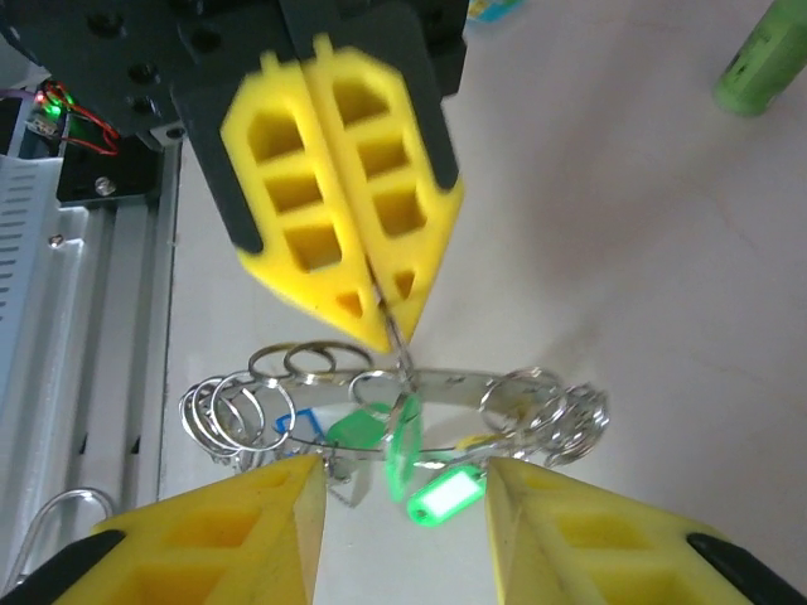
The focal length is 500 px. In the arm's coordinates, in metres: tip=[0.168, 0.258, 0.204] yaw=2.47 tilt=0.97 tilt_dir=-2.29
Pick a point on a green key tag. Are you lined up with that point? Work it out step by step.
Green key tag: at (458, 488)
Spot straight below the gripper: (381, 540)
Error right in the picture ≈ 0.037 m
Error up in the picture ≈ 0.022 m
Picture right, in the arm's axes = (cos(yaw), sin(yaw)) = (cos(2.47), sin(2.47)) = (-0.783, 0.622)
Picture up, in the arm's axes = (-sin(yaw), cos(yaw)) = (-0.622, -0.783)
Move = error right × picture right + error up × picture up = 0.037 × (-0.783, 0.622) + 0.022 × (-0.622, -0.783) = (-0.043, 0.006) m
Target = tip + move = (0.168, 0.258) + (-0.043, 0.006) = (0.125, 0.264) m
Length of the move = √((-0.043)² + 0.006²) = 0.043 m
Lined up (within 0.02 m)? 0.043 ≥ 0.02, so no
